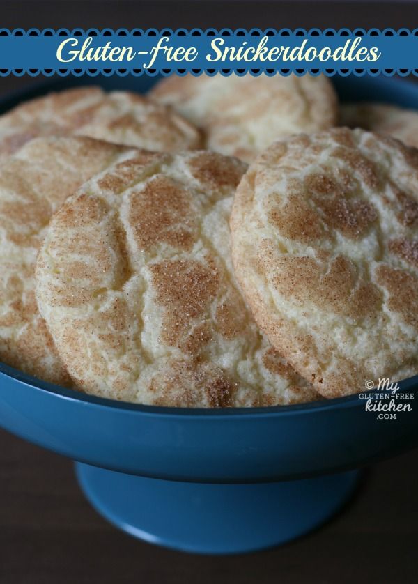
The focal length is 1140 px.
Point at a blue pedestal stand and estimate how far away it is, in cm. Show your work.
Position in the image: (213, 509)
Endpoints: (92, 504), (334, 511)
Apparent span = sqrt((334 - 92)^2 + (511 - 504)^2) = 242 px
Real span ≈ 8.0 cm
Depth = focal length * real span / apparent span = 1140 * 8.0 / 242 = 37.7 cm
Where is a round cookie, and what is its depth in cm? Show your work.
Position in the image: (157, 288)
Endpoints: (99, 175), (218, 405)
Apparent span = sqrt((218 - 99)^2 + (405 - 175)^2) = 259 px
Real span ≈ 7.4 cm
Depth = focal length * real span / apparent span = 1140 * 7.4 / 259 = 32.6 cm
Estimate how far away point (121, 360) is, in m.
0.320
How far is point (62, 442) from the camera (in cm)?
32.0
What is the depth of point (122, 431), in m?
0.306
